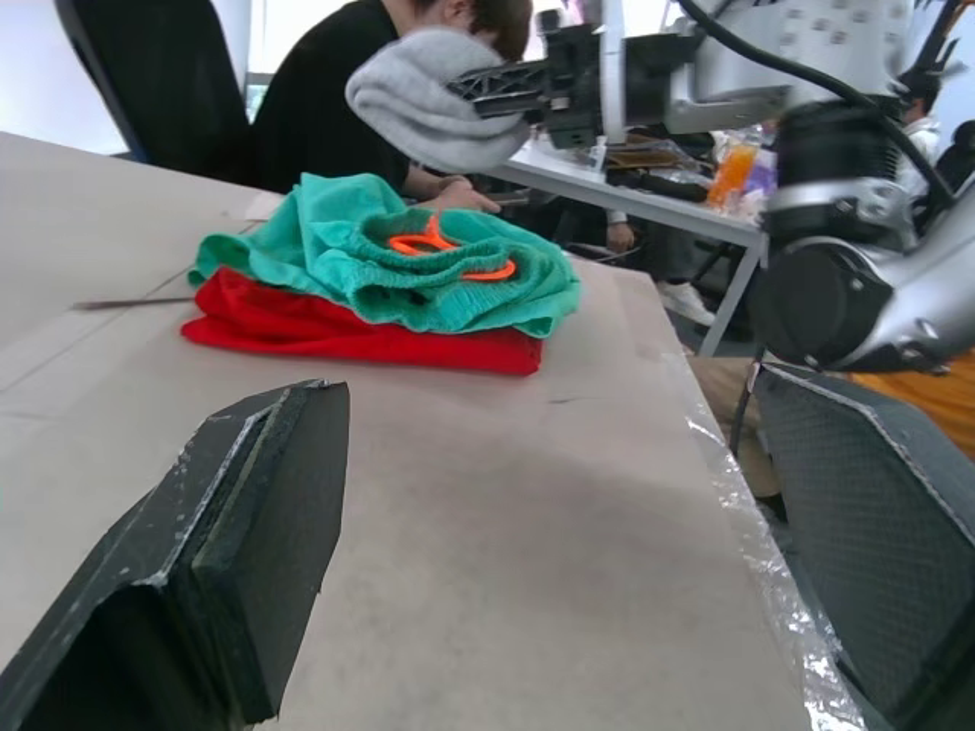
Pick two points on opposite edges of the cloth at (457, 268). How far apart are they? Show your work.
True size ≈ 24.7 cm
Endpoints: (266, 225), (578, 296)
Size in pixels = √((578 − 266)² + (296 − 225)²) = 320 px
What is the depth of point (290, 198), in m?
0.49
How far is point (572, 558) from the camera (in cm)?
26.7
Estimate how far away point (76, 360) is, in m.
0.31
